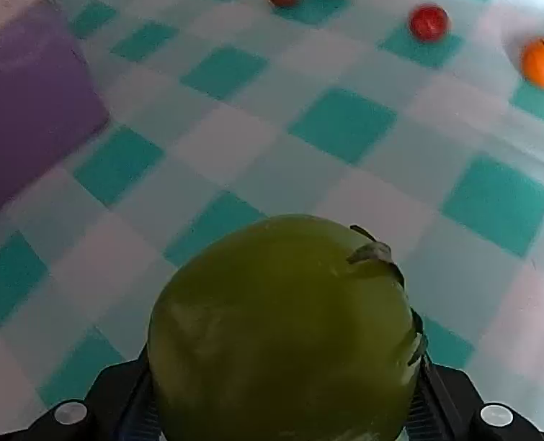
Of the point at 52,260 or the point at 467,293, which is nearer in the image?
the point at 467,293

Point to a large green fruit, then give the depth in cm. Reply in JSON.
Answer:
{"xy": [282, 359], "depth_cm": 7.1}

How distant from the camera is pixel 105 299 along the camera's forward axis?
0.804ft

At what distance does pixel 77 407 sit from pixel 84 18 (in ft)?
1.637

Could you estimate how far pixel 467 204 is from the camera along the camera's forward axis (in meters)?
0.237

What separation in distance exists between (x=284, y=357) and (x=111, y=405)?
38mm

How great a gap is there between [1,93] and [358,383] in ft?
0.936

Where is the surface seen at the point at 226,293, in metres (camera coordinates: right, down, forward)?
(-0.008, 0.013, 0.078)

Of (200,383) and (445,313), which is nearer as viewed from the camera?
(200,383)

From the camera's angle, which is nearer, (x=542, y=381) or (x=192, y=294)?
(x=192, y=294)

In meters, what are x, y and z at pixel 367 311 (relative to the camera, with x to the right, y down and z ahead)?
(0.016, 0.016, 0.075)

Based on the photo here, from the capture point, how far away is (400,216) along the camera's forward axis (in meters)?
0.241

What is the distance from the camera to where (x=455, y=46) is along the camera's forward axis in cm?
31.3

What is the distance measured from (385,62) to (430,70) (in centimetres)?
3.5

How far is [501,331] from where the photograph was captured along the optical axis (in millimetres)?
194

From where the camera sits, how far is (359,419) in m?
0.073

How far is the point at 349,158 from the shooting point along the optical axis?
10.59 inches

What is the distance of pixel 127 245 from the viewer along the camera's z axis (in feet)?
0.863
